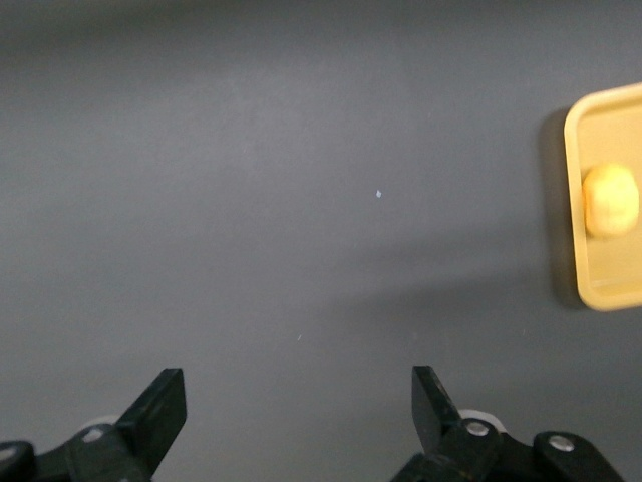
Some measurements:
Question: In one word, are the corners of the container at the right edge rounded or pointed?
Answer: Rounded

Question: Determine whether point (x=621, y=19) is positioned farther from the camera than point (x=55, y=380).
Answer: nope

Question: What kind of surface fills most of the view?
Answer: It is a plain, smooth grey surface.

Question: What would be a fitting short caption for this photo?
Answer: Robot gripper near a yellow tray

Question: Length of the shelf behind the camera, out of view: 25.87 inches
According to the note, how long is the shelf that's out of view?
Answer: The shelf is 25.87 inches long.

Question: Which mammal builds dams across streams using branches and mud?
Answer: The beaver

